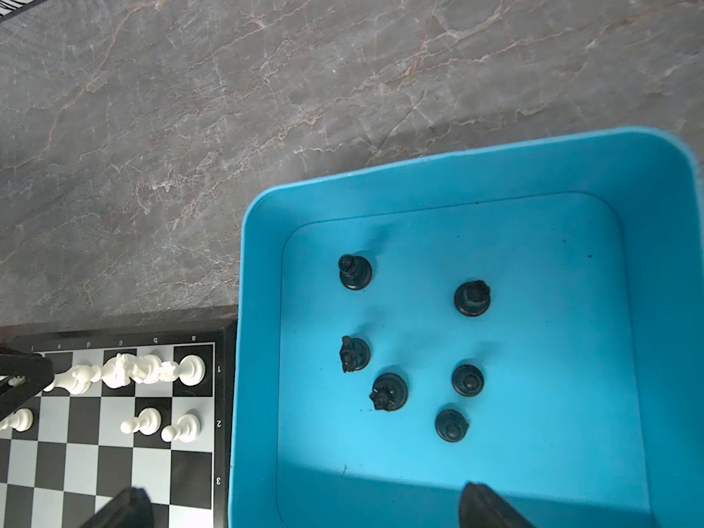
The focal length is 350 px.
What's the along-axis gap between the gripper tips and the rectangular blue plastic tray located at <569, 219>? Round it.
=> Approx. 4 in.
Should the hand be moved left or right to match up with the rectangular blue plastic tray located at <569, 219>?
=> From what I can see, right.
